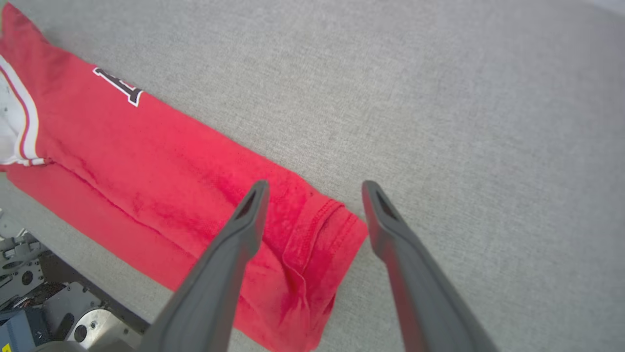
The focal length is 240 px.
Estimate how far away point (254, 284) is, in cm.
16.5
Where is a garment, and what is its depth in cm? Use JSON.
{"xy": [144, 177], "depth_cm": 20.0}
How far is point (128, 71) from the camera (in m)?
0.24
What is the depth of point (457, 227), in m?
0.18
